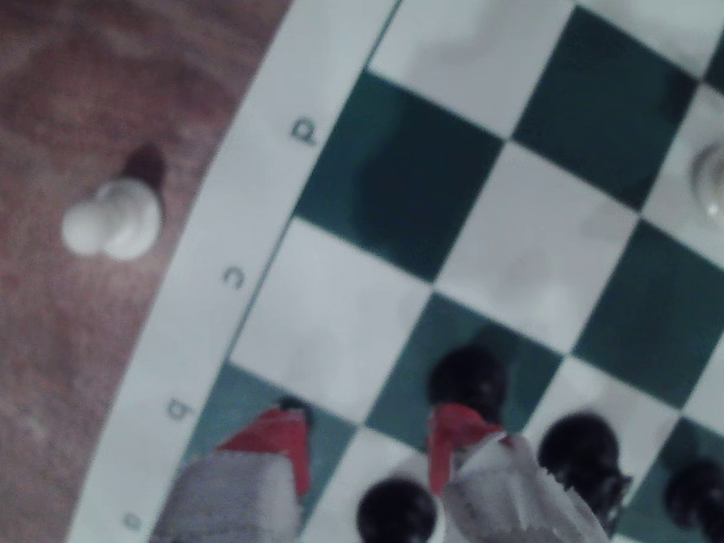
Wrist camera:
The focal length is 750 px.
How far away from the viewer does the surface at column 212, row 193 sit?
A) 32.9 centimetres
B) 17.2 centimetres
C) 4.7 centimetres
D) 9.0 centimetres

B

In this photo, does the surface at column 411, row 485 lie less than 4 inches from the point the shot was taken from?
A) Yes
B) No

B

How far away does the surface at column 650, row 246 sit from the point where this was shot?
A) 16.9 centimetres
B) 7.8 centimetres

A

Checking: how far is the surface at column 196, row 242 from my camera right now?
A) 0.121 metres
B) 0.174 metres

B

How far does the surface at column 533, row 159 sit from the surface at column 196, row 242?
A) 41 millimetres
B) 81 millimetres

B

